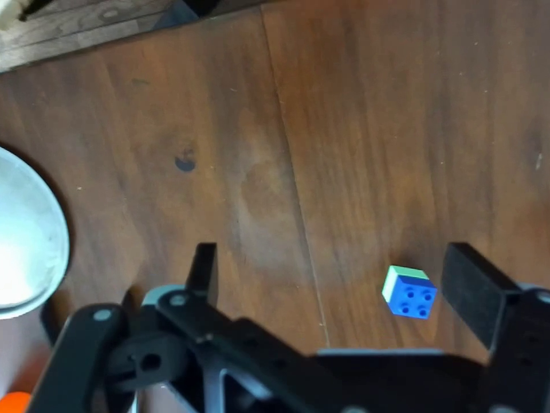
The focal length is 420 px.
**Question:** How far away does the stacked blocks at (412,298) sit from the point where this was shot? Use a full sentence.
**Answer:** The camera is separated from the stacked blocks at (412,298) by 37.7 cm.

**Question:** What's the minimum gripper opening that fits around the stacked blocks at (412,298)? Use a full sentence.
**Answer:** The real-world width of the stacked blocks at (412,298) is close to 5.0 cm.

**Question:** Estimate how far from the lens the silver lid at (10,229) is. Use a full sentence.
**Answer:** From the lens, the silver lid at (10,229) is about 42.3 cm away.

